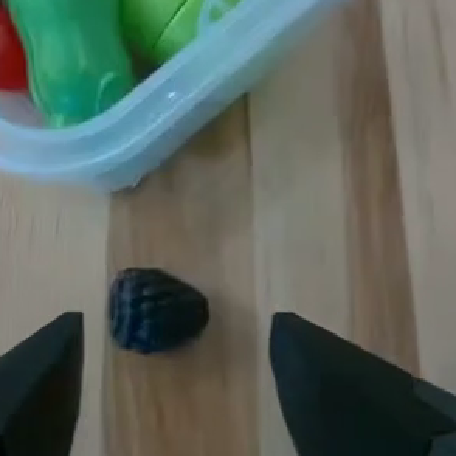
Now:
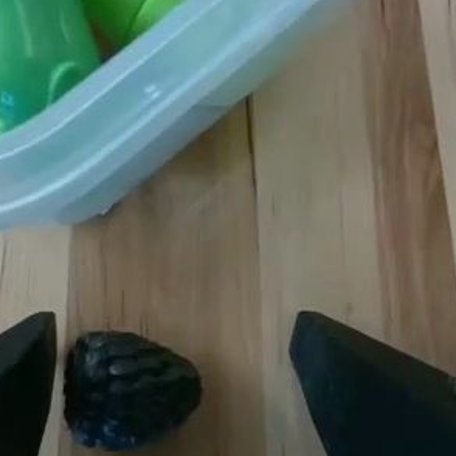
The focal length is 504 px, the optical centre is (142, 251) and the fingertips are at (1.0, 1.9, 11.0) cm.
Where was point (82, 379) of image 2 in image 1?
[121, 302]
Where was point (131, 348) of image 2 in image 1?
[157, 278]
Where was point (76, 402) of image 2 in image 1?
[117, 320]
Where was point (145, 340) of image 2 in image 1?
[166, 274]
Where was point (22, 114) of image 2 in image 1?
[78, 110]
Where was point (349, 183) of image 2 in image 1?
[324, 161]
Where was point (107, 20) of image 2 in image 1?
[138, 38]
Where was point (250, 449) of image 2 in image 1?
[245, 356]
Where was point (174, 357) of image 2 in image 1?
[188, 286]
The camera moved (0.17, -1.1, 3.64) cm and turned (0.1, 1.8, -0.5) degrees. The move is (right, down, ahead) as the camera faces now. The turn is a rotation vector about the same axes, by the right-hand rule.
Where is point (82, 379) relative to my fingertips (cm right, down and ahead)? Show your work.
Same point in image 1: (121, 302)
Lens distortion: small
With the camera's turn undone = (121, 302) rotated by (-0.1, -1.8, 0.5) degrees = (105, 303)
Disparity in y = 303 − 379 = -76 px
Pixels from centre = 303 − 251 = 52 px
Depth = (focal length × move down − pixels from centre × move ahead) / disparity = (504 × (-1.1) − 52 × 3.64) / (-76) = (-554.4 − 189.28) / (-76) = -743.68 / (-76) = 9.8 cm
Right of the camera = (x − centre x) × depth / focal length = (82 − 142) × 9.8 / 504 = -1.2 cm
Down from the camera = (y − centre y) × depth / focal length = (379 − 251) × 9.8 / 504 = 2.5 cm
From the fingertips = (right, down, depth) − fingertips = (-1.2, 2.5, 9.8) − (1.0, 1.9, 11.0) = (-2.2, 0.6, -1.2) cm
Would the fingertips close on that exact spot? maybe
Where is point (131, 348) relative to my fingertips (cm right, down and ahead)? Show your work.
Same point in image 1: (157, 278)
Lens distortion: small
With the camera's turn undone = (157, 278) rotated by (-0.1, -1.8, 0.5) degrees = (141, 279)
Disparity in y = 279 − 348 = -69 px
Pixels from centre = 279 − 251 = 28 px
Depth = (focal length × move down − pixels from centre × move ahead) / disparity = (504 × (-1.1) − 28 × 3.64) / (-69) = (-554.4 − 101.92) / (-69) = -656.32 / (-69) = 9.5 cm
Right of the camera = (x − centre x) × depth / focal length = (131 − 142) × 9.5 / 504 = -0.2 cm
Down from the camera = (y − centre y) × depth / focal length = (348 − 251) × 9.5 / 504 = 1.8 cm
From the fingertips = (right, down, depth) − fingertips = (-0.2, 1.8, 9.5) − (1.0, 1.9, 11.0) = (-1.2, -0.1, -1.5) cm
Would the fingertips close on that exact spot? yes
